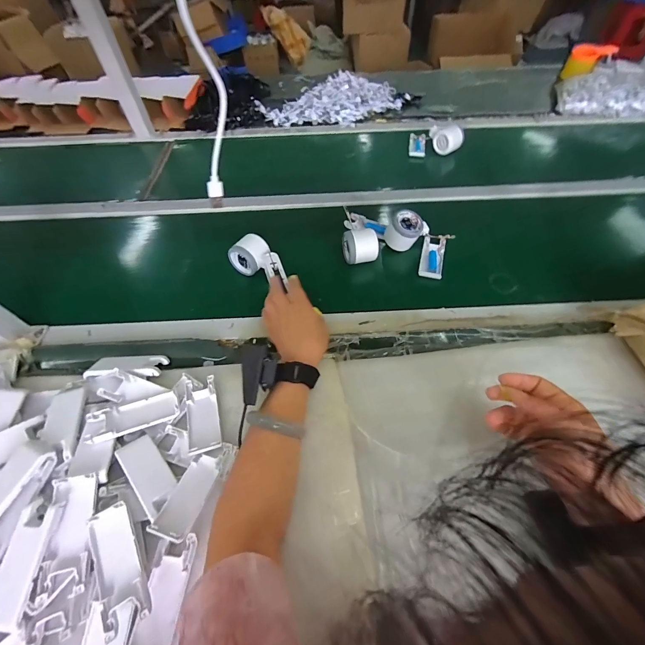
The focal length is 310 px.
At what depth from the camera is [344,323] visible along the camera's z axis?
0.493 m

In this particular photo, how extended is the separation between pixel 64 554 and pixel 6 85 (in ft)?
4.534

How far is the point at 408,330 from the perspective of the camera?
48.8 centimetres

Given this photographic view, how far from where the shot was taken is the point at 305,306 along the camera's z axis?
0.433m

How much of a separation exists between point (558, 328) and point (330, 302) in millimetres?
378

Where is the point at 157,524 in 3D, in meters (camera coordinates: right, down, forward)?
(-0.167, 0.205, 0.311)

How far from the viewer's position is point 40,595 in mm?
285

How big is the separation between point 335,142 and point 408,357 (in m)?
0.683

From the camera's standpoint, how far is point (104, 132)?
36.33 inches

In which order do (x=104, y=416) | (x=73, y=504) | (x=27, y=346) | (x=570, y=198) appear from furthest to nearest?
(x=570, y=198)
(x=27, y=346)
(x=104, y=416)
(x=73, y=504)

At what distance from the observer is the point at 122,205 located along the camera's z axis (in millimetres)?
723

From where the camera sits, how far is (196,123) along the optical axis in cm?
90.3

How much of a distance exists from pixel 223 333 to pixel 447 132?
28.19 inches

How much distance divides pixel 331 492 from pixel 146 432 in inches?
9.47

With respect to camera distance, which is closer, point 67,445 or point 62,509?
point 62,509

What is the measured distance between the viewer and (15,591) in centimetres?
28.4

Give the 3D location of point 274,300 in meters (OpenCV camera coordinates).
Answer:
(-0.070, -0.031, 0.454)

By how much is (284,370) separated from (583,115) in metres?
1.156

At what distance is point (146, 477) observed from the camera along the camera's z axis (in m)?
0.348

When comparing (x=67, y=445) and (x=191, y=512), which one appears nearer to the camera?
(x=191, y=512)

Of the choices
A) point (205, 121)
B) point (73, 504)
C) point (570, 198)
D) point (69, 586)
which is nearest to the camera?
point (69, 586)

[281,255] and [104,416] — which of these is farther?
[281,255]

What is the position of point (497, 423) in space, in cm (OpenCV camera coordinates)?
(18.4, 10.6, 32.7)
